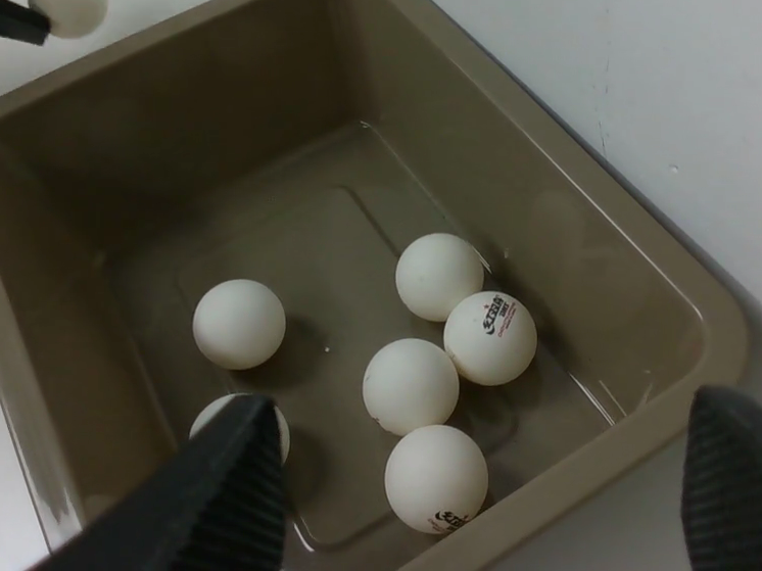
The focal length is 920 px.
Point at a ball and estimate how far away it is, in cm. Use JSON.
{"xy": [437, 477], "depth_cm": 33.9}
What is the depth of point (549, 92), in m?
0.380
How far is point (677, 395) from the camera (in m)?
0.294
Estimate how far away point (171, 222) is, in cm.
48.5
